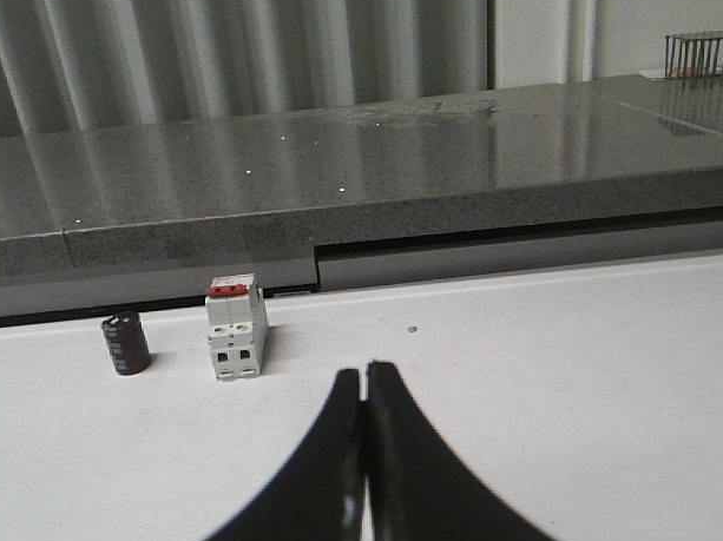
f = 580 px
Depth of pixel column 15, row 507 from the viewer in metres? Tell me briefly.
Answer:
Pixel column 15, row 507 appears at a camera distance of 0.37 metres.
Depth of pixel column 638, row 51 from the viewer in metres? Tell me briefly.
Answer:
Pixel column 638, row 51 appears at a camera distance of 1.08 metres.
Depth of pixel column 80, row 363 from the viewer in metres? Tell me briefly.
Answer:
Pixel column 80, row 363 appears at a camera distance of 0.52 metres.
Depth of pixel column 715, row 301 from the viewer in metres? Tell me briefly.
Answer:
Pixel column 715, row 301 appears at a camera distance of 0.52 metres.
